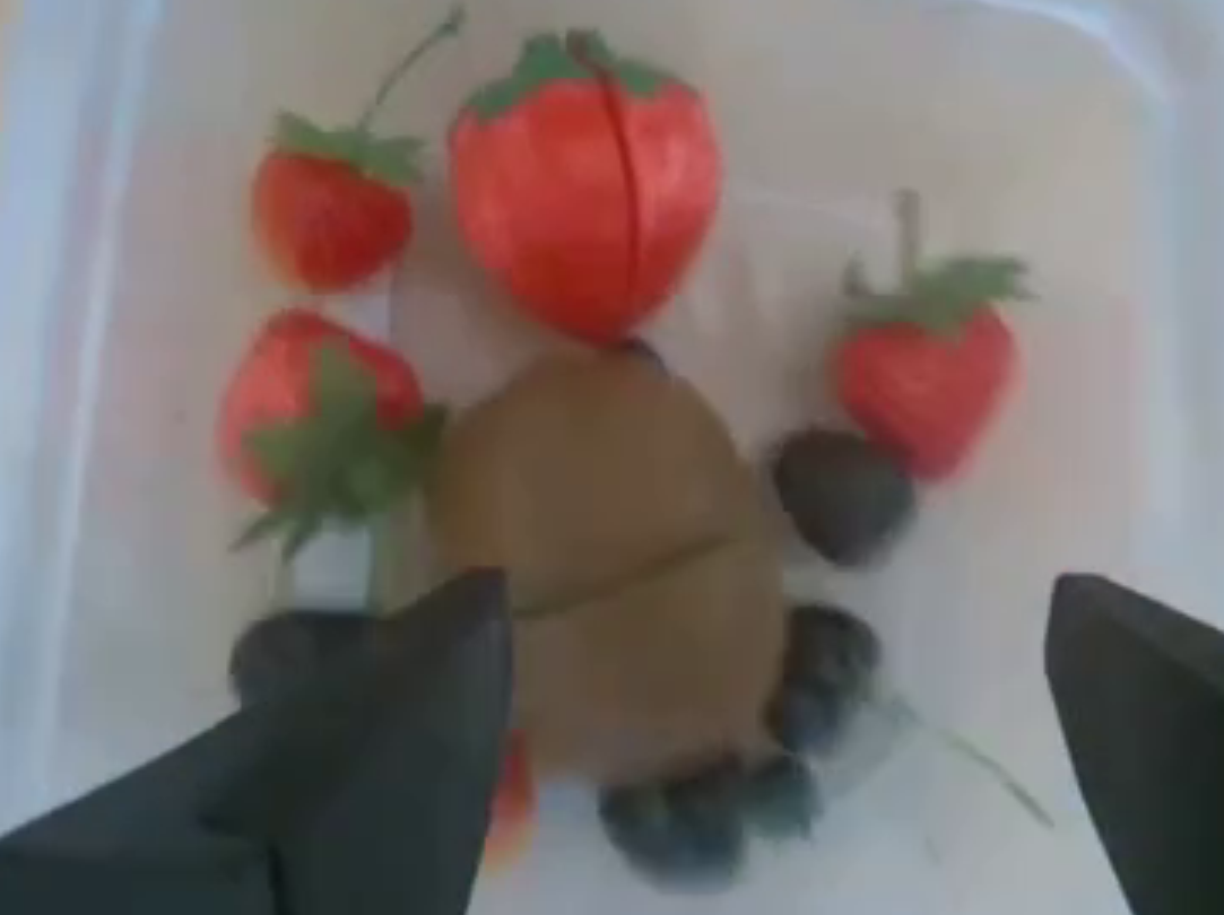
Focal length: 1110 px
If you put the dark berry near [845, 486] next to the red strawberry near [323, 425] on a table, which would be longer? The red strawberry.
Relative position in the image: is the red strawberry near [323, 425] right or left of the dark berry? Left.
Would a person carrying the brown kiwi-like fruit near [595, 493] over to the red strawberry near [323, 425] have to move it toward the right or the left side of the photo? Left.
